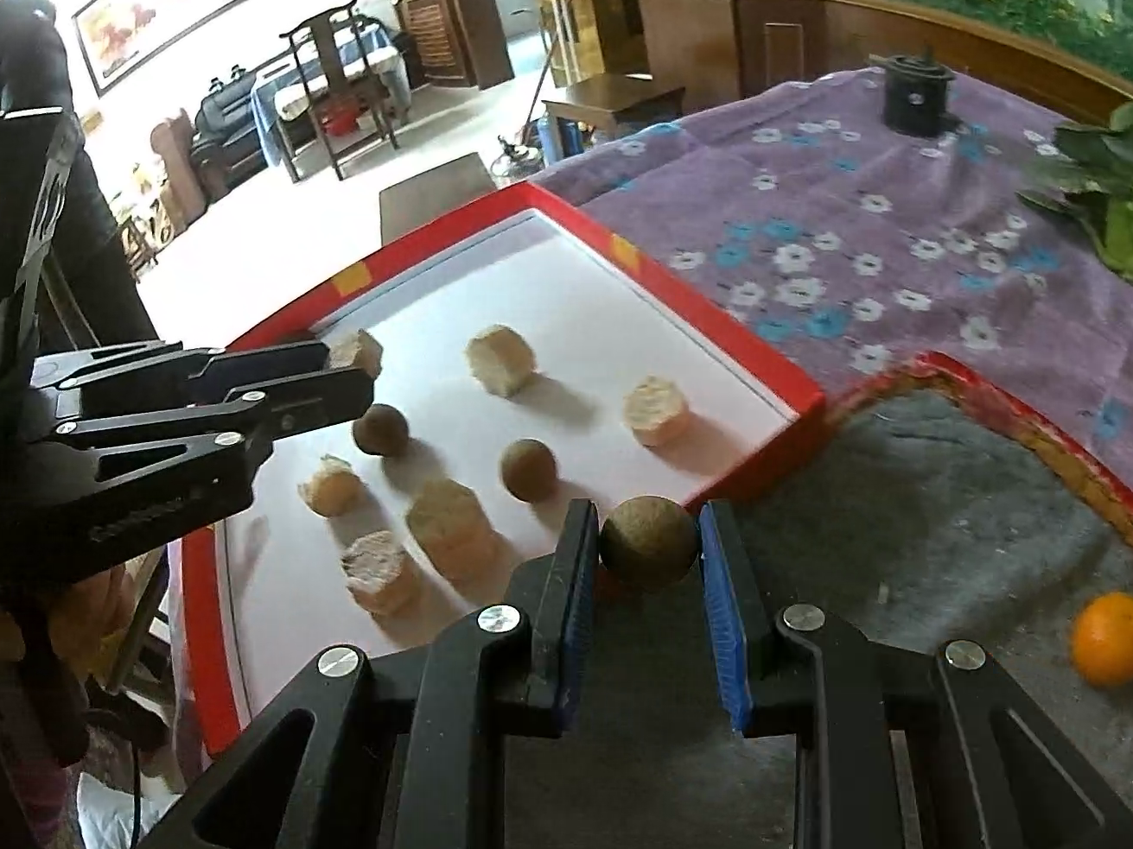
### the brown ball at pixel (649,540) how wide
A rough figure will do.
Around 2cm, I'd say.

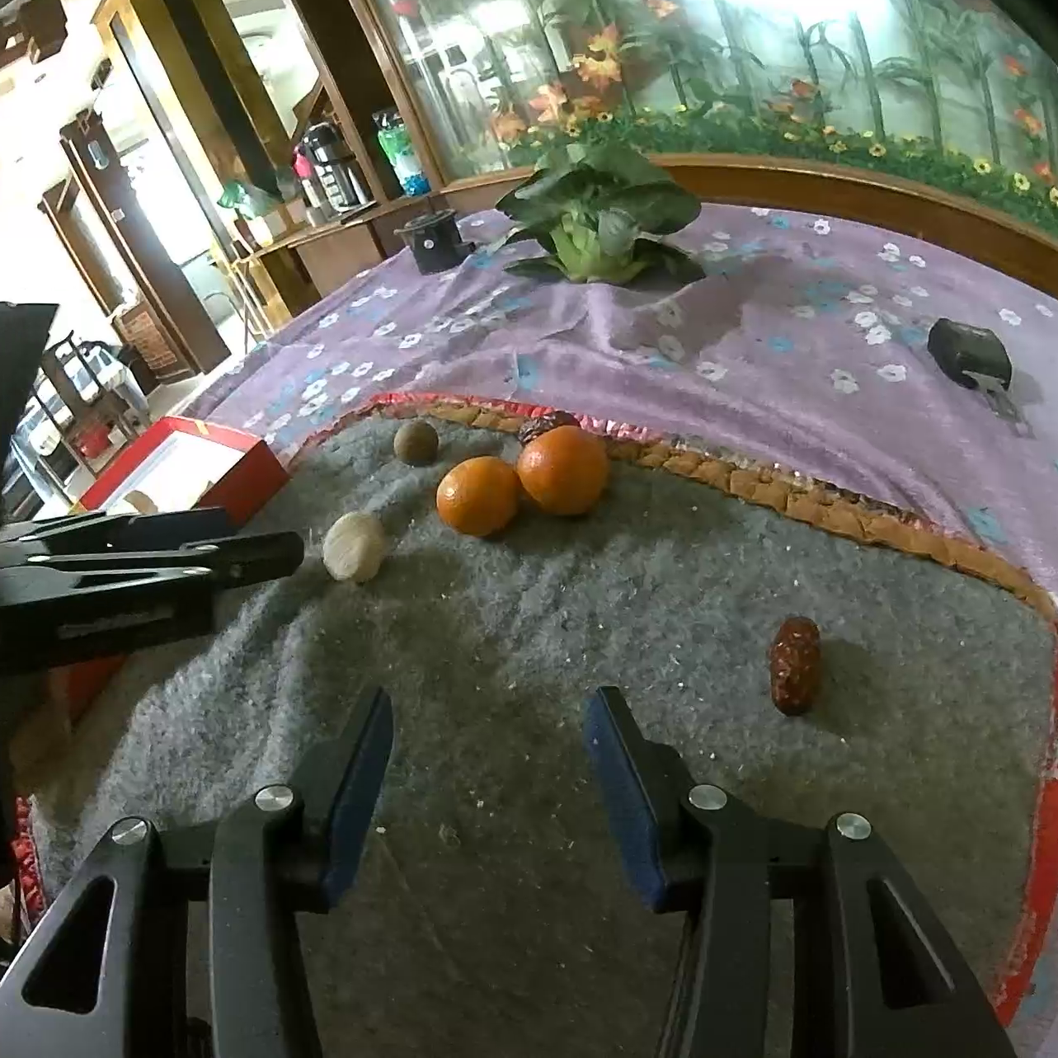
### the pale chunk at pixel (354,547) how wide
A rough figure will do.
Around 3cm, I'd say.

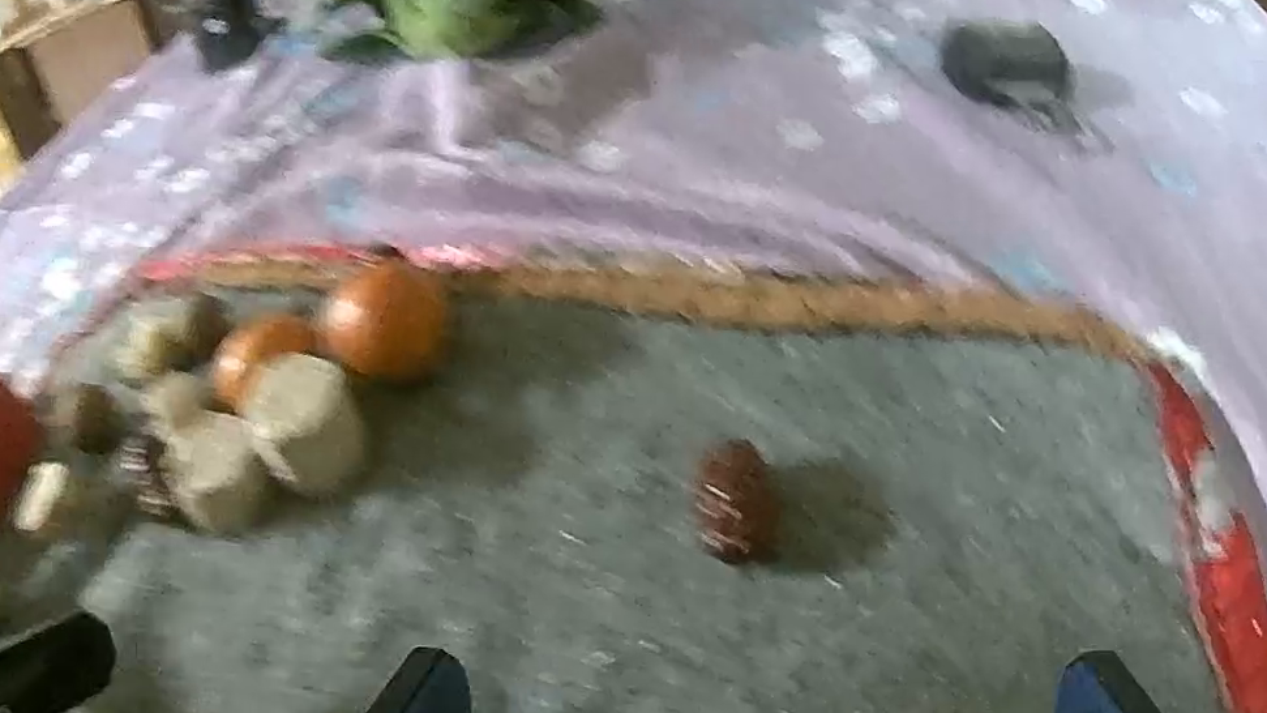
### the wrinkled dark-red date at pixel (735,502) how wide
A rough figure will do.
Around 2cm, I'd say.

